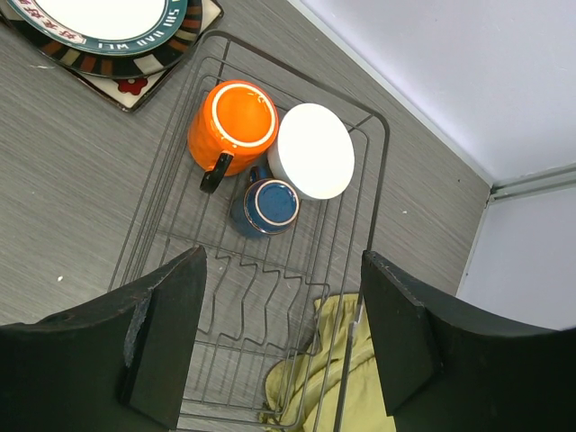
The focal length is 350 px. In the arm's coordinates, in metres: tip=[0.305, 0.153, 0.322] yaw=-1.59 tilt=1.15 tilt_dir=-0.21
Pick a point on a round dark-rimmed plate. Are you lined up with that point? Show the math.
Round dark-rimmed plate: at (104, 27)
Going straight down, the gripper lands at: (184, 283)
Error right in the image ≈ -0.119 m
Error up in the image ≈ 0.287 m
Image right, in the arm's axes = (cos(yaw), sin(yaw)) = (cos(-1.59), sin(-1.59)) = (-0.019, -1.000)
Image up, in the arm's axes = (-sin(yaw), cos(yaw)) = (1.000, -0.019)
Move = error right × image right + error up × image up = -0.119 × (-0.019, -1.000) + 0.287 × (1.000, -0.019) = (0.289, 0.114) m
Target = tip + move = (0.305, 0.153) + (0.289, 0.114) = (0.594, 0.267) m
Distance to move = √(0.289² + 0.114²) = 0.311 m
Lined up (within 0.02 m)? 0.311 ≥ 0.02, so no
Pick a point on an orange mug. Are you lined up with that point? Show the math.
Orange mug: at (232, 130)
Going straight down, the gripper lands at: (184, 283)
Error right in the image ≈ 0.021 m
Error up in the image ≈ 0.151 m
Image right, in the arm's axes = (cos(yaw), sin(yaw)) = (cos(-1.59), sin(-1.59)) = (-0.019, -1.000)
Image up, in the arm's axes = (-sin(yaw), cos(yaw)) = (1.000, -0.019)
Move = error right × image right + error up × image up = 0.021 × (-0.019, -1.000) + 0.151 × (1.000, -0.019) = (0.151, -0.024) m
Target = tip + move = (0.305, 0.153) + (0.151, -0.024) = (0.456, 0.129) m
Distance to move = √(0.151² + (-0.024)²) = 0.153 m
Lined up (within 0.02 m)? 0.153 ≥ 0.02, so no
